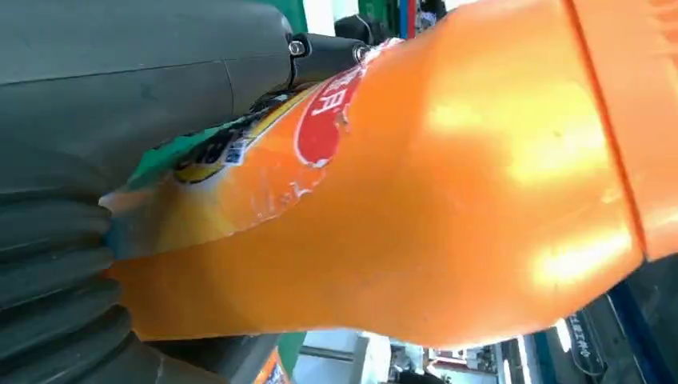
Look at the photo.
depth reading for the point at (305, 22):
75.7 cm.
